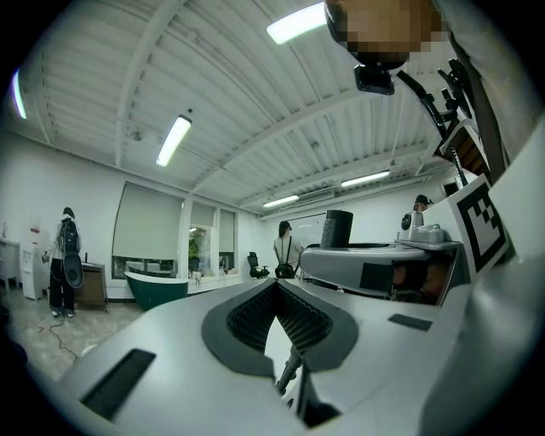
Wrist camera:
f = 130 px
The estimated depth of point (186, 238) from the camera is 3.0 m.
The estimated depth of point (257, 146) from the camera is 1.9 m.
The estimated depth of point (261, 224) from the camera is 5.1 m.
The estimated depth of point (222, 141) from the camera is 1.9 m.
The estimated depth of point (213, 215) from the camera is 3.9 m.
